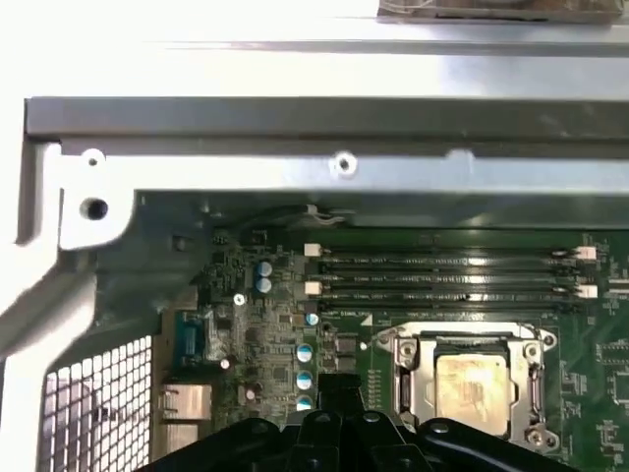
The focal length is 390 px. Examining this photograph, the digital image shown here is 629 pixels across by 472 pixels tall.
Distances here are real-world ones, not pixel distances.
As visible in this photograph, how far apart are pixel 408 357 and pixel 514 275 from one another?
7.6 cm

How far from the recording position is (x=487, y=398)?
0.689ft

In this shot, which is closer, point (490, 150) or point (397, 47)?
point (490, 150)

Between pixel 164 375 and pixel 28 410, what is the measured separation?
0.110 meters

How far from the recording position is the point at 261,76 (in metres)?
0.253

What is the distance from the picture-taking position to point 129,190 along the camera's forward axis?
0.078 metres

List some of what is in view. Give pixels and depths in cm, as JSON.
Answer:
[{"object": "green motherboard", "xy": [246, 334], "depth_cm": 22.1}]

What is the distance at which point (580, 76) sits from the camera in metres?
0.251

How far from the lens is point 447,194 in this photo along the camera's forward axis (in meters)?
0.079

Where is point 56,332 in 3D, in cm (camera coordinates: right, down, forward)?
(-6.0, 2.2, 9.1)

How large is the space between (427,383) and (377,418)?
0.369ft

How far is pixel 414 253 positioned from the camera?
0.222 m

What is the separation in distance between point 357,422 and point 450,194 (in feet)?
0.235

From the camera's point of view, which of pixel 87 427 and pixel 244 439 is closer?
pixel 244 439

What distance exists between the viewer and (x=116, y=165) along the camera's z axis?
0.078m

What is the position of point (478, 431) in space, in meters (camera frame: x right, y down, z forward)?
(0.045, 0.052, 0.105)

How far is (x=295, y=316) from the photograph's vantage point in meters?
0.219

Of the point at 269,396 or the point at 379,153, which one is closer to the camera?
the point at 379,153
